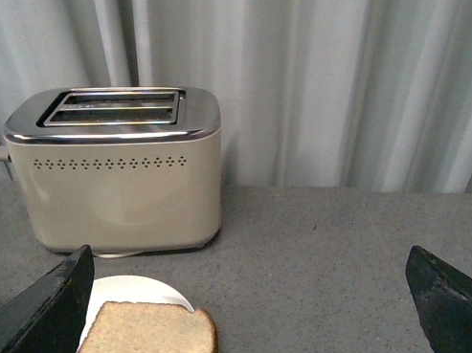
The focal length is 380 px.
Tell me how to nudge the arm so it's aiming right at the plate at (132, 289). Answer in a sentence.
Go 4 inches left and 11 inches down.

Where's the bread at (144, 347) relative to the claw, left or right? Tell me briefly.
Left, no doubt.

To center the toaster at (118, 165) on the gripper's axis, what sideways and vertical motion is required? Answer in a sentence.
You'd move 4 inches left and 5 inches down.

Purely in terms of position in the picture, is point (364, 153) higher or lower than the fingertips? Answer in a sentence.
In the picture, point (364, 153) appears higher than the fingertips.

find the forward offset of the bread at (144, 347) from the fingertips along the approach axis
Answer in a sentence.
It's 6 inches.

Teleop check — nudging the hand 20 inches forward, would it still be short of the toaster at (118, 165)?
No.

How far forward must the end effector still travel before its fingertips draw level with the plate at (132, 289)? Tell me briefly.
9 inches or so.

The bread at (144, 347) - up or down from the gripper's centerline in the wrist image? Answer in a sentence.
Nudge it down.

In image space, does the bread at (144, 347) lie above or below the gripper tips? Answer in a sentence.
The bread at (144, 347) appears below the gripper tips in the image.

